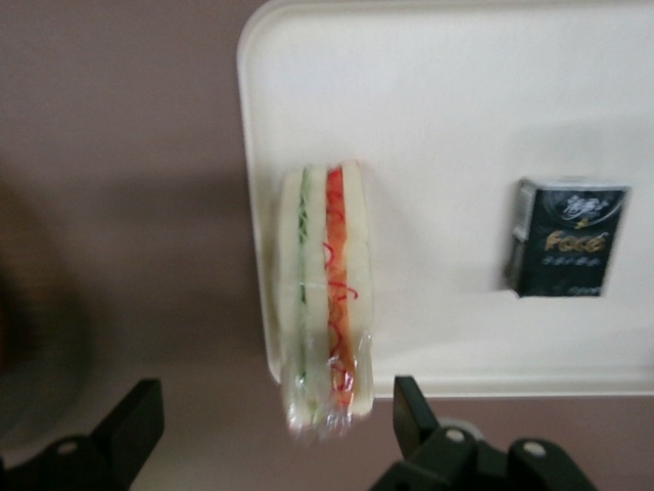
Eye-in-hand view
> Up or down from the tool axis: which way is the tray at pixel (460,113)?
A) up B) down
A
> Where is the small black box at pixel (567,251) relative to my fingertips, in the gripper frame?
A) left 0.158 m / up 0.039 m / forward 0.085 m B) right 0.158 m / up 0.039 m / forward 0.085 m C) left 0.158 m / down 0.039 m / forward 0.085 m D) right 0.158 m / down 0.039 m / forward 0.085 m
B
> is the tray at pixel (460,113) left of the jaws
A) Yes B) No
B
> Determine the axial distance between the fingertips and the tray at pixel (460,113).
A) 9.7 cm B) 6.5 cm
A
